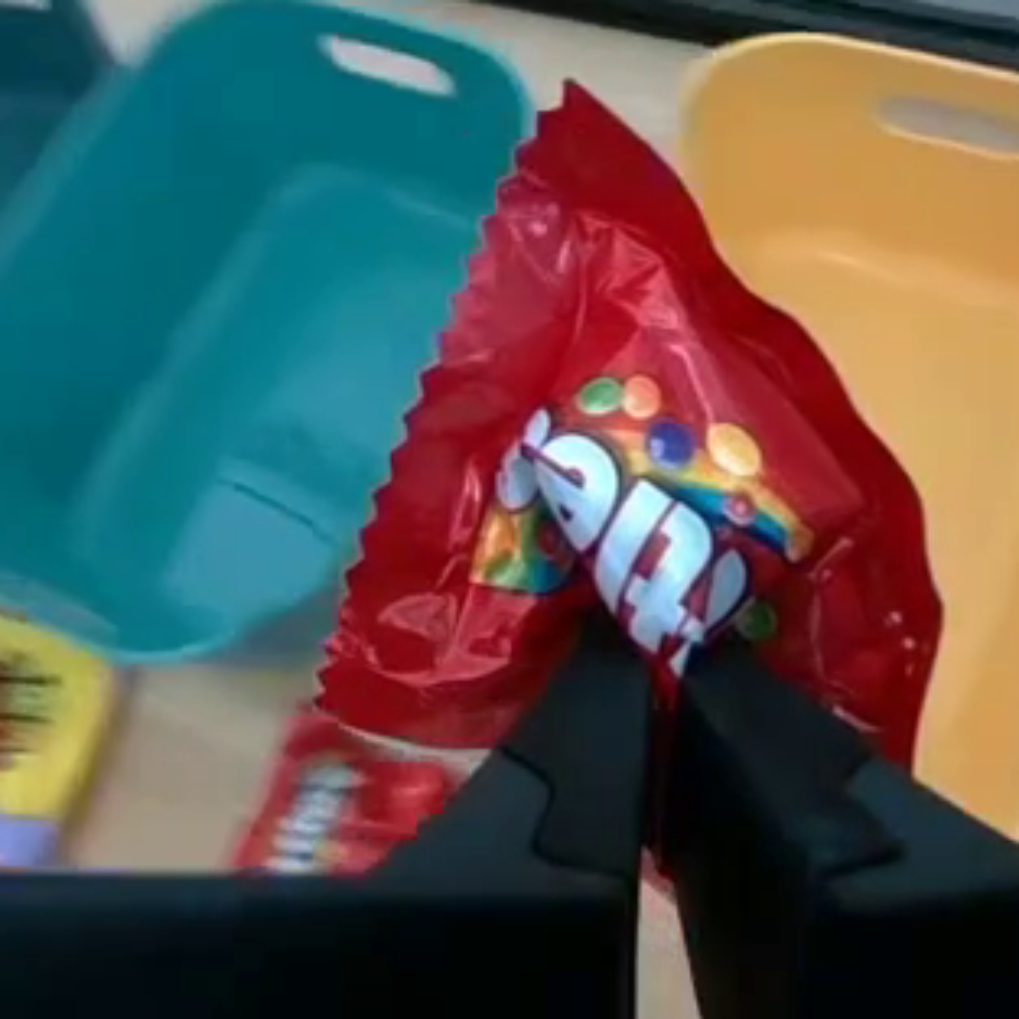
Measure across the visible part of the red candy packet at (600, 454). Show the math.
Physical size ≈ 5.5 cm
Endpoints: (422, 390), (930, 575)
Size in pixels = √((930 - 422)² + (575 - 390)²) = 541 px
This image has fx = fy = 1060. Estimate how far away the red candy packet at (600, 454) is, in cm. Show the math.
Depth = focal length · physical size / size in pixels = 1060 · 5.5 / 541 = 10.8 cm
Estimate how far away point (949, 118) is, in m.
0.30
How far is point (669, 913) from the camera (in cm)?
28.8
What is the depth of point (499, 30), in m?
0.42
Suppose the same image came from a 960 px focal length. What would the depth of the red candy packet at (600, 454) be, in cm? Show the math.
Depth = focal length · physical size / size in pixels = 960 · 5.5 / 541 = 9.8 cm
